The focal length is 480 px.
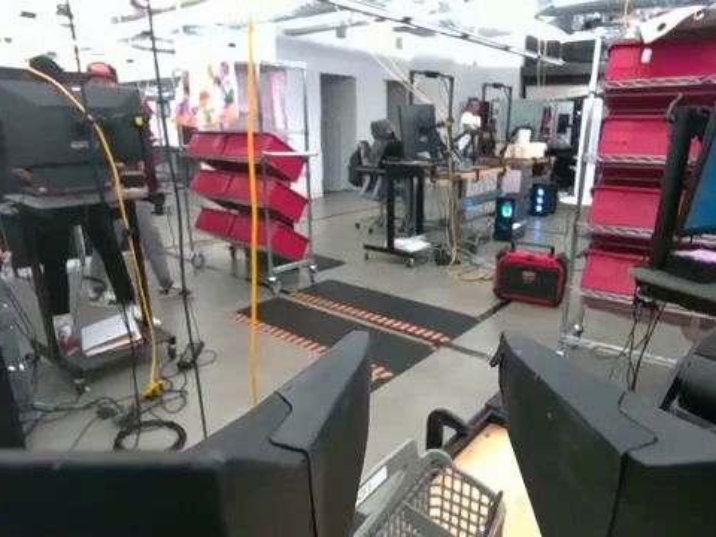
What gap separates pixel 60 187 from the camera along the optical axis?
2.329 metres

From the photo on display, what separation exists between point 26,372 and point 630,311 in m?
2.847

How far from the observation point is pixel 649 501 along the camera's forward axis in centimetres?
5.3

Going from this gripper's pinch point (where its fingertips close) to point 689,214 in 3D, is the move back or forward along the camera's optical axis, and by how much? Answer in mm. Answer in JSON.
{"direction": "forward", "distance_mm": 886}

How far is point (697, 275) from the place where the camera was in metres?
1.099

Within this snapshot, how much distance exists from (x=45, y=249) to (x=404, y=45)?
4.624 meters

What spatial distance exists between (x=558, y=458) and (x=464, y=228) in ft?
15.944

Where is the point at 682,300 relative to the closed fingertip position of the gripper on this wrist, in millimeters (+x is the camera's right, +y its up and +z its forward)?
(740, -55, 959)

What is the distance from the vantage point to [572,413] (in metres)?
0.069

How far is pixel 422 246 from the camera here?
14.106 ft

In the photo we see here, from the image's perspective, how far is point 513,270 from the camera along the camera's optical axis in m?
3.410

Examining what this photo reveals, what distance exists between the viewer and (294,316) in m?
3.286

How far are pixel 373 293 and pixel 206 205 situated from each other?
1.662 metres

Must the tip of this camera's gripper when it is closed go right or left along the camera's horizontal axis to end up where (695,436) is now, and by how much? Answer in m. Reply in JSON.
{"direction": "right", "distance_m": 0.026}

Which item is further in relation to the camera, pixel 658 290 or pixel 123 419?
pixel 123 419

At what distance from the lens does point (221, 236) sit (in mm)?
3889

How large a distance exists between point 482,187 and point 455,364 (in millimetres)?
2888

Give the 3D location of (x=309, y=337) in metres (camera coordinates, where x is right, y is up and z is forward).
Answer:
(-0.290, -0.424, 2.983)

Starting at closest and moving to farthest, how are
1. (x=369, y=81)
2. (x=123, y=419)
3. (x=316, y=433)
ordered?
(x=316, y=433), (x=123, y=419), (x=369, y=81)

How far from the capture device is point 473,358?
2672mm

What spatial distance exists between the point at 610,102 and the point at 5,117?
2.676 meters

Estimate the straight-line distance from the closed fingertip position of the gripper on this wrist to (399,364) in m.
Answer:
2.591

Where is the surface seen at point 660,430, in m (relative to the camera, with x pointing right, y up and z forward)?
(0.040, -0.021, 0.060)

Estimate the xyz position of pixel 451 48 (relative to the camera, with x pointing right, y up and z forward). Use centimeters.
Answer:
(111.2, 261.1, 567.2)

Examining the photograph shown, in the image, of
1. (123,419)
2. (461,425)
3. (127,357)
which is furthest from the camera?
(127,357)

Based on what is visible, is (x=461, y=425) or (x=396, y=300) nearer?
(x=461, y=425)

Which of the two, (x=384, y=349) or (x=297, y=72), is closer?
(x=384, y=349)
